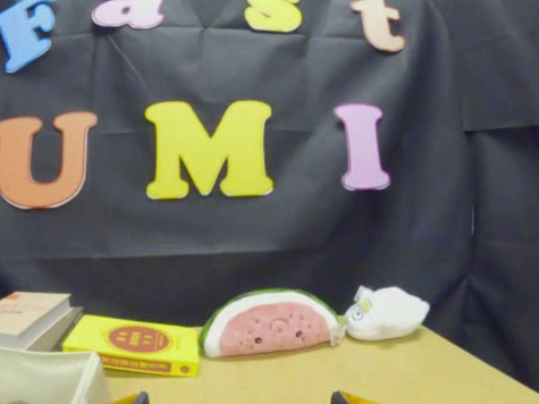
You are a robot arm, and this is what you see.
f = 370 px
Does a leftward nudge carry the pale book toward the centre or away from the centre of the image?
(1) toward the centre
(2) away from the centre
2
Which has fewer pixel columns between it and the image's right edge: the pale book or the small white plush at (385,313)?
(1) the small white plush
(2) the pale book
1
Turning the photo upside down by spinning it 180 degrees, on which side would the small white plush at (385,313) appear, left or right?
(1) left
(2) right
1
